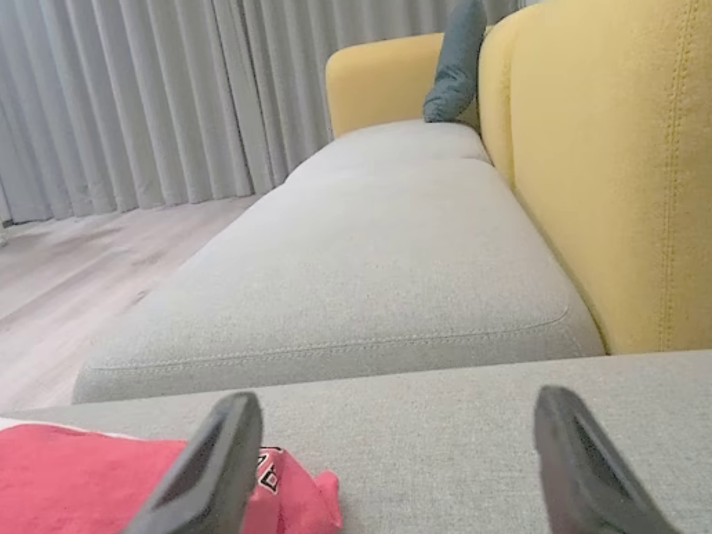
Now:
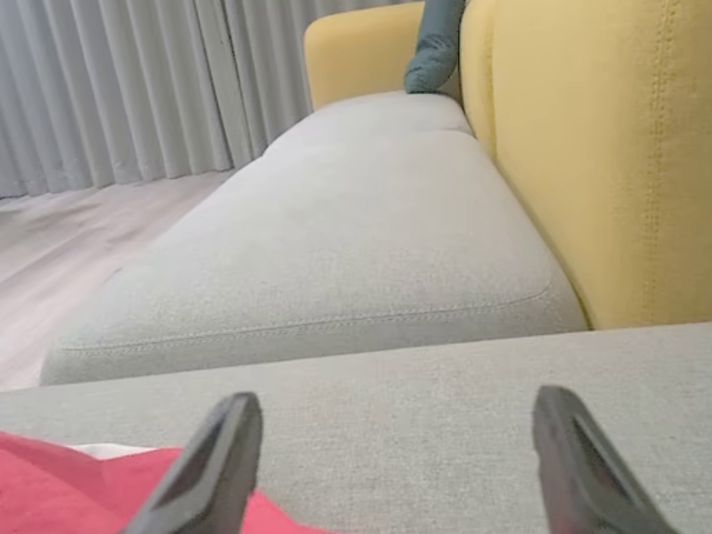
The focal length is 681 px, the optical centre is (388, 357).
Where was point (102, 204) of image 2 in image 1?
[126, 228]
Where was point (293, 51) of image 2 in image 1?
[314, 81]
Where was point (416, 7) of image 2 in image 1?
[435, 39]
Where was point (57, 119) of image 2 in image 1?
[83, 145]
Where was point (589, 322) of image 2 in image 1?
[607, 347]
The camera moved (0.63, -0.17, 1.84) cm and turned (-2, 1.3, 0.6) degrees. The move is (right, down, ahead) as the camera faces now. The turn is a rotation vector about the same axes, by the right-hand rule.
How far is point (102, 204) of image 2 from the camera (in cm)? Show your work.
Same point in image 1: (126, 228)
Lens distortion: small
Corrected for the turn = (126, 228) rotated by (2, -1.3, -0.6) degrees = (105, 205)
Shift in x = 105 - 102 = 3 px, too small to triangulate
Depth by eye ≈ 338.5 cm
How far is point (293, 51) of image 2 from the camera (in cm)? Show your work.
Same point in image 1: (314, 81)
Lens distortion: small
Corrected for the turn = (314, 81) rotated by (2, -1.3, -0.6) degrees = (294, 53)
Shift in y = 53 - 51 = 2 px, too small to triangulate
Depth by eye ≈ 361.7 cm
